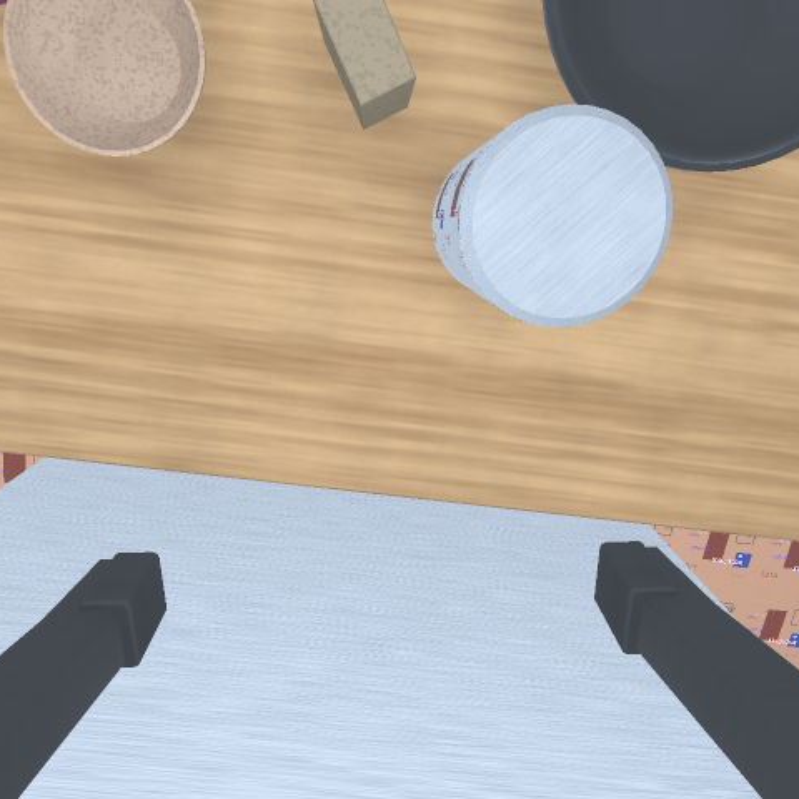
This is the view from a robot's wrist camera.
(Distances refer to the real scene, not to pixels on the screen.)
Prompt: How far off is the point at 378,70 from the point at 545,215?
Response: 8.9 cm

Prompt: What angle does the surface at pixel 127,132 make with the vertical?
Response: 42 deg

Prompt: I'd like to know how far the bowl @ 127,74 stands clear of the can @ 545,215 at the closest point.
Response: 11.4 cm

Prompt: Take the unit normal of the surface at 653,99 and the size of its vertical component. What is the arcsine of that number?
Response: 62 deg

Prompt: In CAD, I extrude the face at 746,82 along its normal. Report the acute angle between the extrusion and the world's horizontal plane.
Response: 61 deg

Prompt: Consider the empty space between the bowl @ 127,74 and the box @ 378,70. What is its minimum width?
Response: 5.0 cm

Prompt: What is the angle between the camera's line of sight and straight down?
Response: 16 deg

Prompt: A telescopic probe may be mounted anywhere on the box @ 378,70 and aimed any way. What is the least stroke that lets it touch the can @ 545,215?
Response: 3.6 cm

